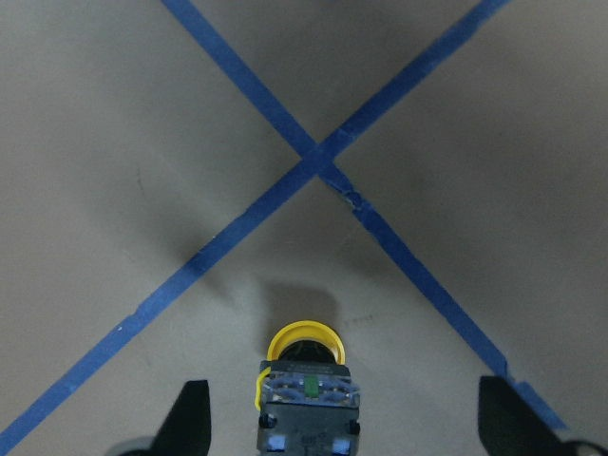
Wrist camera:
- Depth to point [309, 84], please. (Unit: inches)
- It's about 8.2in away.
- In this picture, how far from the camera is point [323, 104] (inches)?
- It's about 8.3in away.
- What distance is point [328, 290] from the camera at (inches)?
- 8.7in.
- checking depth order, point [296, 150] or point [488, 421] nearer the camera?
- That would be point [488, 421].
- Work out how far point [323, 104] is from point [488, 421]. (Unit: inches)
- Approximately 5.8in.
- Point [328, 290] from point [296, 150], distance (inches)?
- My estimate is 2.8in.
